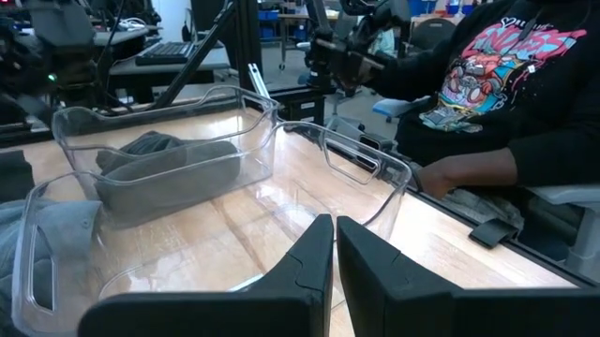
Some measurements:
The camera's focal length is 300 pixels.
Q1. checking depth order, the spot at pixel x=534, y=256 or the spot at pixel x=288, y=269 nearer the camera?
A1. the spot at pixel x=288, y=269

Q2. checking depth order, the spot at pixel x=155, y=252 or the spot at pixel x=187, y=150 nearer the camera?
A2. the spot at pixel x=155, y=252

Q3. checking depth order, the spot at pixel x=46, y=74 or the spot at pixel x=489, y=285 nearer the camera?
A3. the spot at pixel x=489, y=285

Q4. What's the camera's distance to the spot at pixel x=471, y=109 in inches? Don't use digits.
A4. twenty-six inches

